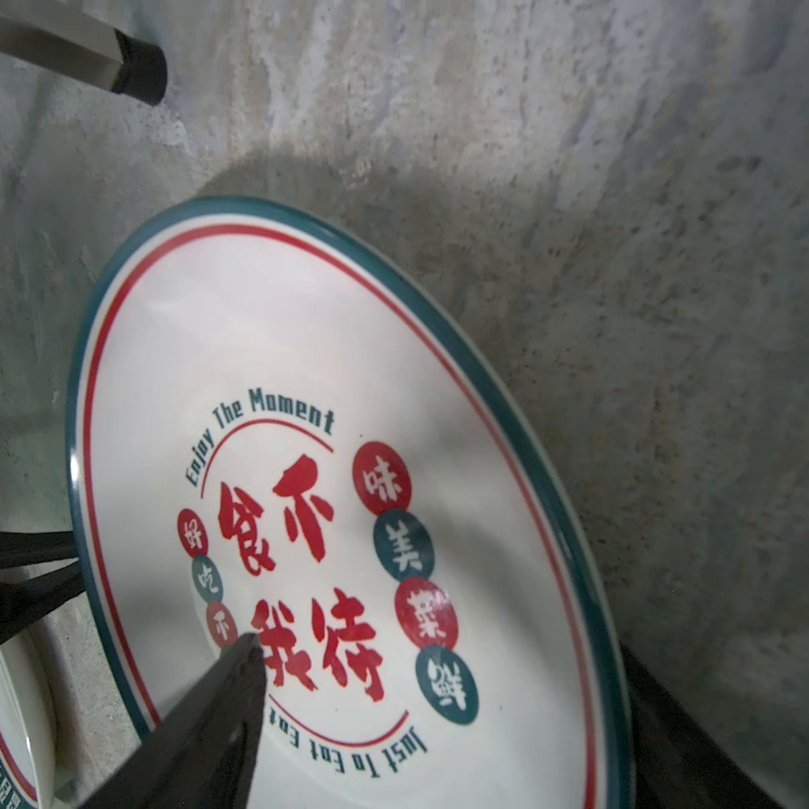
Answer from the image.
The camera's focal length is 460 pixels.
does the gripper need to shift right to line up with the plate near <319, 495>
nope
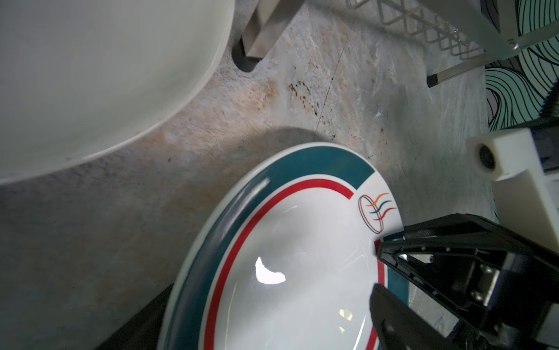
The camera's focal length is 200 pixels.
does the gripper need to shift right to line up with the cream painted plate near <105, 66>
nope
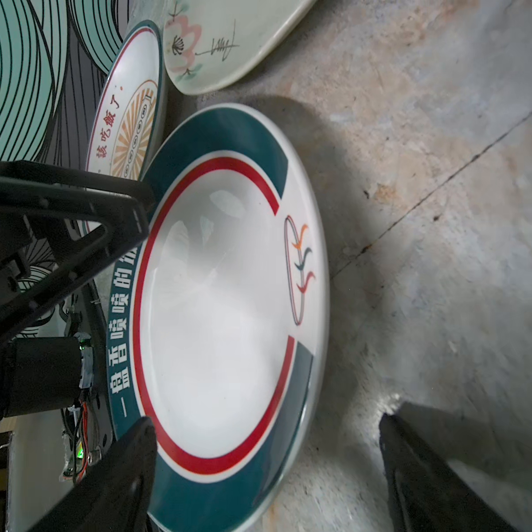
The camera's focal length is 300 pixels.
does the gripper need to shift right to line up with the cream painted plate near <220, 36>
nope
